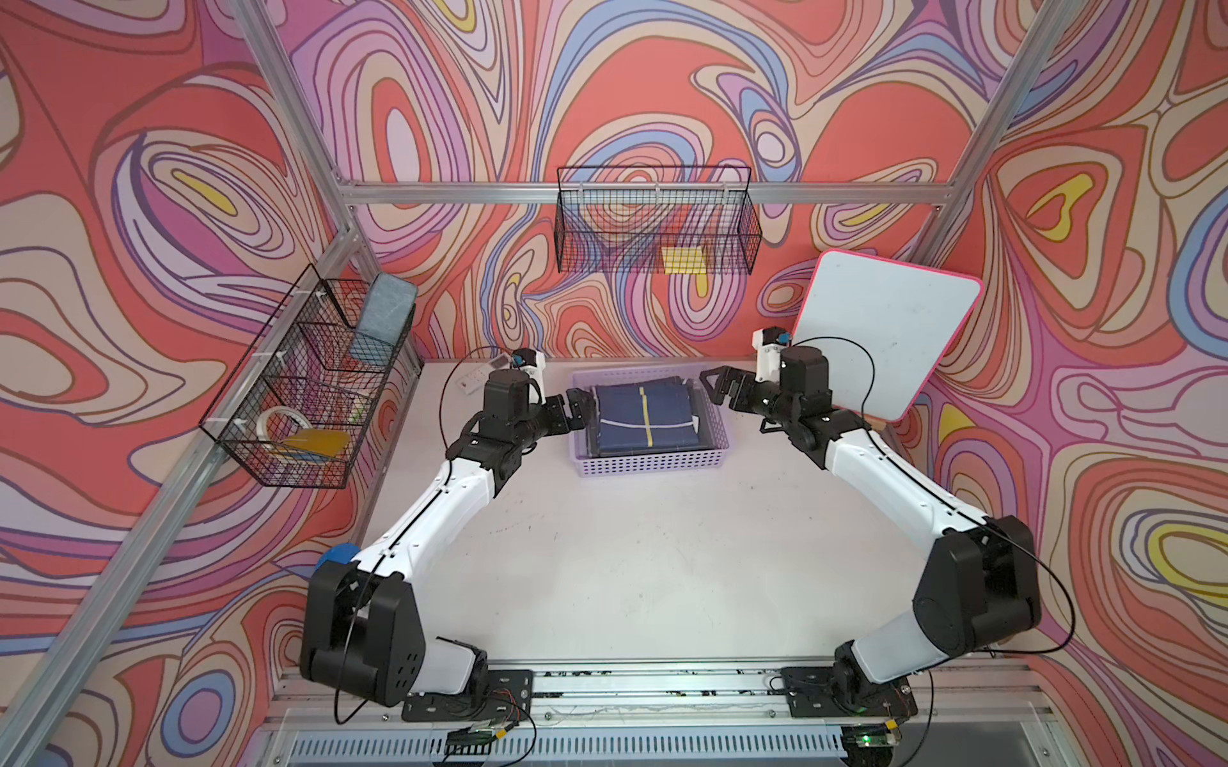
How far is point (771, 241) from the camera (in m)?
1.02
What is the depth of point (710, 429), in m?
1.07
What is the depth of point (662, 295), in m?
1.13
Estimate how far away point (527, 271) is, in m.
1.07
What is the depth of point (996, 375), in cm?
82.6
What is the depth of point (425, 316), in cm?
115.7
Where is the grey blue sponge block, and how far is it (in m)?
(389, 303), 0.822 m
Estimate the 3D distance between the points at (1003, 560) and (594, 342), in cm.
93.5
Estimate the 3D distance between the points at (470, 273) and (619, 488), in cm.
59.1
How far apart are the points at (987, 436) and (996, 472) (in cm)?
6.5
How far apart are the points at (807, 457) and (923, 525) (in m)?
0.18
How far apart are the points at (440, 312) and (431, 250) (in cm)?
17.4
